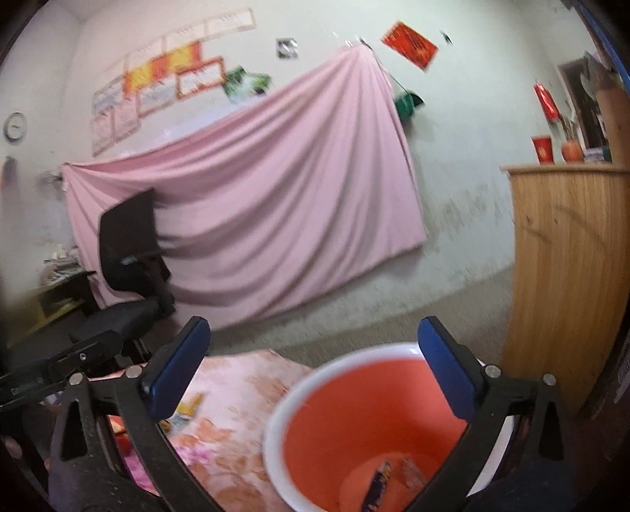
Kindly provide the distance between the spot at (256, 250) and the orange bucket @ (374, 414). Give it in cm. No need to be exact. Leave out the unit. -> 88
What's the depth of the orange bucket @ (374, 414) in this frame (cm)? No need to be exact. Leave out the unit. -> 31
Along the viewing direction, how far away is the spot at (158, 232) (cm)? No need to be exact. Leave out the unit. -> 99
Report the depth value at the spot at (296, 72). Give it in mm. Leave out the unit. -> 991
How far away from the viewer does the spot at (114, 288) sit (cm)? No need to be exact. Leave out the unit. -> 95
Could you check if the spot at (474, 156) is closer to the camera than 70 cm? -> no
